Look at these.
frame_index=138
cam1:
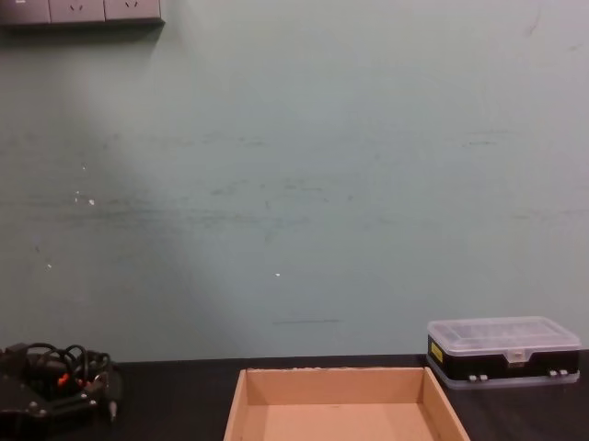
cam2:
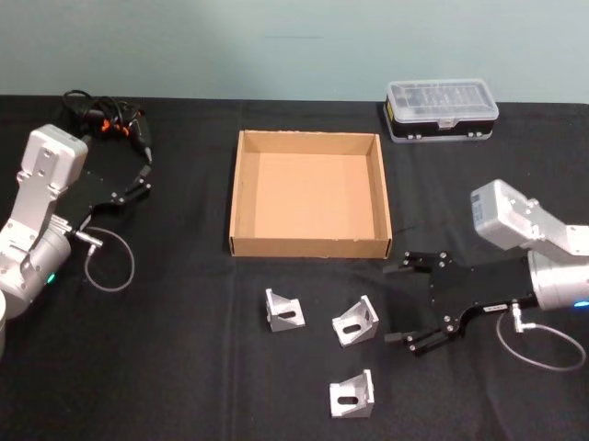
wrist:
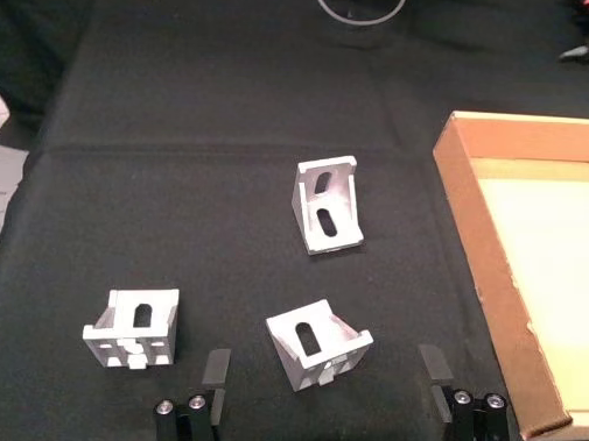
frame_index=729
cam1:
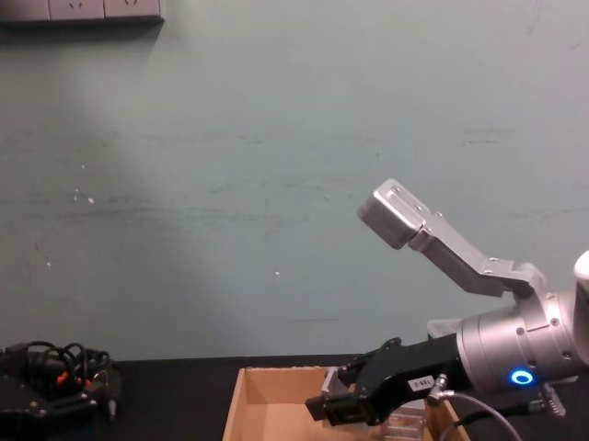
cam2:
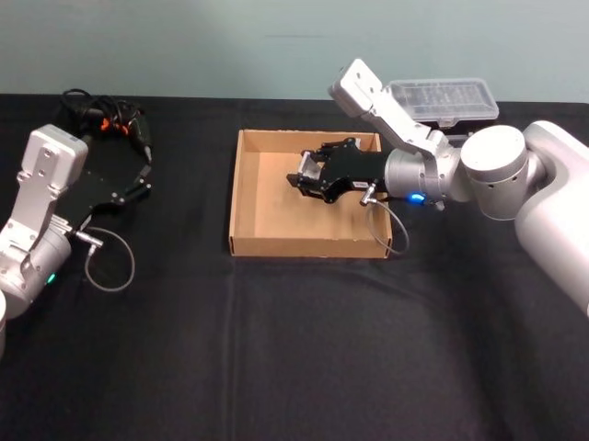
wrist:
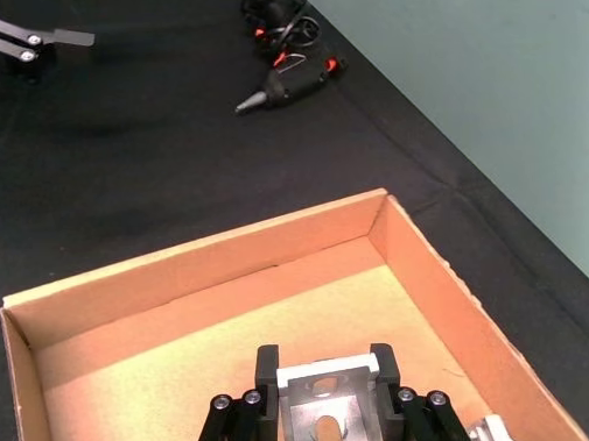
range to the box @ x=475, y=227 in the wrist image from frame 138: 11.1 in
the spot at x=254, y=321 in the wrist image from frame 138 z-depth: 9.9 in
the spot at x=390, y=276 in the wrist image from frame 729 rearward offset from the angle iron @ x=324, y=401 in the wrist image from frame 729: 4.9 in
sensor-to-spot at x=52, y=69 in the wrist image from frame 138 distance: 43.0 in
